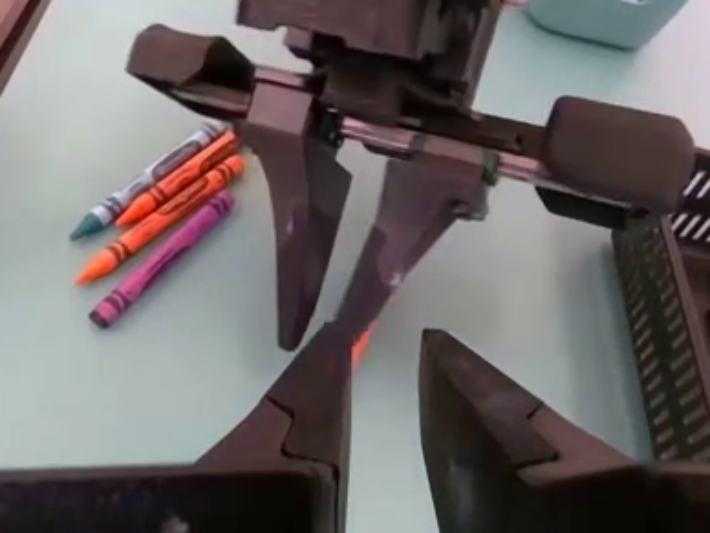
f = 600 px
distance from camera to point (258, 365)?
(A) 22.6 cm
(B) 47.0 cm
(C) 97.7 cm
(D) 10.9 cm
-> A
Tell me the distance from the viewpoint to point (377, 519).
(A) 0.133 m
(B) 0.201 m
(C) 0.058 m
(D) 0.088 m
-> B
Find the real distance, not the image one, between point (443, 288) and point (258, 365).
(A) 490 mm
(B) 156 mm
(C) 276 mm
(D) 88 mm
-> D
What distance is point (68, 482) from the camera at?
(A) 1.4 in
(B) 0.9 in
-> A
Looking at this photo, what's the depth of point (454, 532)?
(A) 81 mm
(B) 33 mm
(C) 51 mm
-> A
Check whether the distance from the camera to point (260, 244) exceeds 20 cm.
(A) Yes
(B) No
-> A
